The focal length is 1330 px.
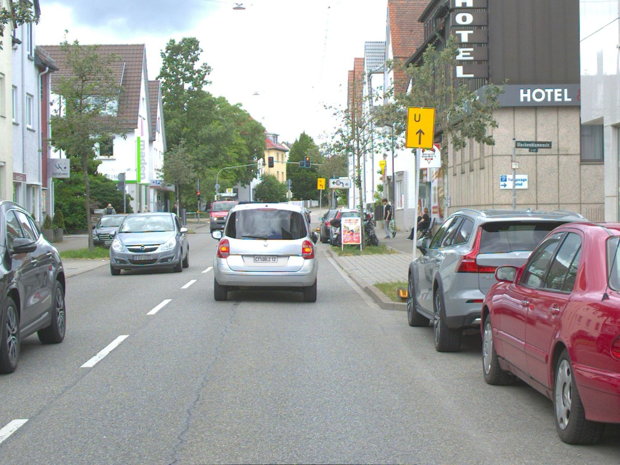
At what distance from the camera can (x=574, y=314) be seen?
860 centimetres

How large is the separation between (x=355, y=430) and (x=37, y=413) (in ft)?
8.08

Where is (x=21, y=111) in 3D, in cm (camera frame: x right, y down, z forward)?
(-1014, -424, 4653)

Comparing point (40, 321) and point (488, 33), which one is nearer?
point (40, 321)

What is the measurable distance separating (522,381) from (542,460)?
2472mm

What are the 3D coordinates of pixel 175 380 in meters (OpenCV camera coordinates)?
(-1.21, 1.32, 11.94)

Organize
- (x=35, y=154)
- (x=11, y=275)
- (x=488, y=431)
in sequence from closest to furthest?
(x=488, y=431)
(x=11, y=275)
(x=35, y=154)

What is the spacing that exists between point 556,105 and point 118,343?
83.3 ft

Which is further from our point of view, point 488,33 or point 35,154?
point 35,154

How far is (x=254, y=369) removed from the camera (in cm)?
1262

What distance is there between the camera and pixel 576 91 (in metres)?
38.2

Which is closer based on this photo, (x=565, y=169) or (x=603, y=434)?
(x=603, y=434)

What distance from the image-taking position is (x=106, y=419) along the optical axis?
9.68 metres

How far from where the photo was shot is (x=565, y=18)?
38480mm

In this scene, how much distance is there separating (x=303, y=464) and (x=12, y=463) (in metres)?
1.76

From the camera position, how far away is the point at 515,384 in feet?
36.3

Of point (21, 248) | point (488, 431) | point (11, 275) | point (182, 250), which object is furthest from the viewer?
point (182, 250)

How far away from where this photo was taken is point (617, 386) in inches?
303

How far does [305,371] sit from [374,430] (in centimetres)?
332

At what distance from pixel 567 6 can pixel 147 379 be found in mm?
29124

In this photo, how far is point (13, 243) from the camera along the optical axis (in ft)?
46.9

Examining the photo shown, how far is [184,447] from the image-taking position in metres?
8.52

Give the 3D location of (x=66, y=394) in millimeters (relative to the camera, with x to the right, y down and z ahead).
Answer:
(-2013, 1328, 10937)
